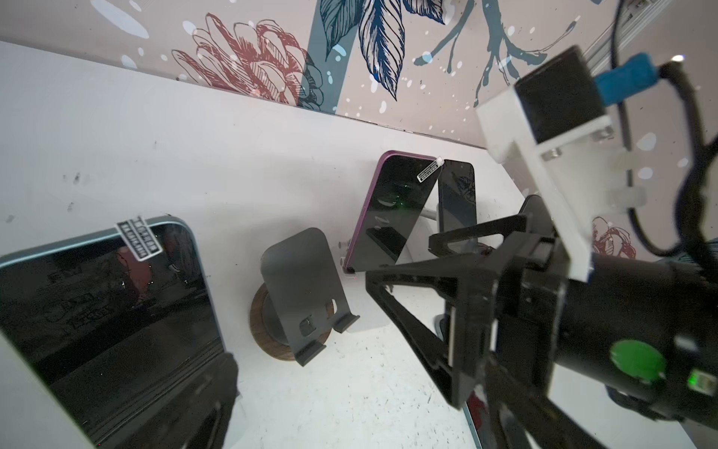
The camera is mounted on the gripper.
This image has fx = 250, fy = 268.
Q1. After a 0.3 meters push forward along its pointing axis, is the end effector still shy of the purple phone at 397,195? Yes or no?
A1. no

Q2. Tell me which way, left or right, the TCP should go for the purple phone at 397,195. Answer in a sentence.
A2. Aligning the TCP with the purple phone at 397,195 requires a shift to the right.

